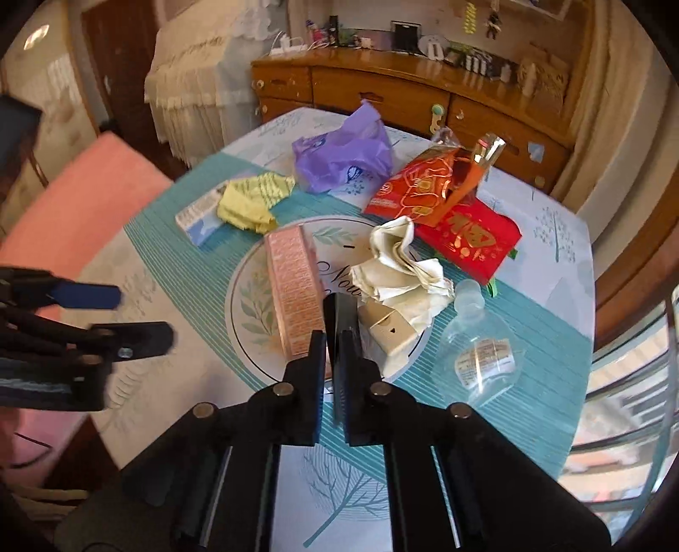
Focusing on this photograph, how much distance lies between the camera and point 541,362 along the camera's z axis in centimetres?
18.2

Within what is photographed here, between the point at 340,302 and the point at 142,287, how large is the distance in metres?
0.256

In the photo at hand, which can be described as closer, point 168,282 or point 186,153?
point 168,282

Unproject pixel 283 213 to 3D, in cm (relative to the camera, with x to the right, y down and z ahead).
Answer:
(-5.8, -6.4, 31.2)

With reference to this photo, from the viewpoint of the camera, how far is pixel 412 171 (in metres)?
0.264

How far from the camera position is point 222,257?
0.276 metres

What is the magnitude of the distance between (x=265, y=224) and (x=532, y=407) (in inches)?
12.71

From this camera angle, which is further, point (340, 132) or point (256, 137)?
point (256, 137)

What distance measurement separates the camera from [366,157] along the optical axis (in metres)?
0.299

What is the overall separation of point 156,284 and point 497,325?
1.217 ft

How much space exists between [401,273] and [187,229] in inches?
9.25

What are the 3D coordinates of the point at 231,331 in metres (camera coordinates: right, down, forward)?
(-0.093, 0.061, 0.224)

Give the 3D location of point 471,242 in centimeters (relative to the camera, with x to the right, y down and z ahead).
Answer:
(12.9, -2.1, 21.3)

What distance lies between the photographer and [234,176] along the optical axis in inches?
14.76

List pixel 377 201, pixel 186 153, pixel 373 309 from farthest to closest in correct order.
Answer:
pixel 186 153
pixel 377 201
pixel 373 309

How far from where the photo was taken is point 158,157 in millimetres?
1879

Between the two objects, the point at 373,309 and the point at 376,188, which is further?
the point at 376,188

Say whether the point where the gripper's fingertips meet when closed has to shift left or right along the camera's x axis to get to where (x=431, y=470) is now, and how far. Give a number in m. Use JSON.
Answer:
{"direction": "right", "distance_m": 0.022}

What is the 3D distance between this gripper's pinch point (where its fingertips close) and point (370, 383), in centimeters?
5.2

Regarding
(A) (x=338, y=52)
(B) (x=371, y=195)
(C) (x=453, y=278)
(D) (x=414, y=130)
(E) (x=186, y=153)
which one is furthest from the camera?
(E) (x=186, y=153)

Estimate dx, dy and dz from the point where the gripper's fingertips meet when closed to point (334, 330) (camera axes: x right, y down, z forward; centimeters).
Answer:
(0.1, 0.1, 2.0)

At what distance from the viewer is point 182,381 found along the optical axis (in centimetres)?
19.4

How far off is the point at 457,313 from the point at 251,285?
19.9cm

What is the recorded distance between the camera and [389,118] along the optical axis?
0.695 meters

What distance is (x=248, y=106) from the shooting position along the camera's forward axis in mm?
1081

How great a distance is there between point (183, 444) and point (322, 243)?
0.802 feet

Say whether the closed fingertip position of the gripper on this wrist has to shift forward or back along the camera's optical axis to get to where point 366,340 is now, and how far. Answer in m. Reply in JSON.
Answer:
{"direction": "forward", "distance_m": 0.033}
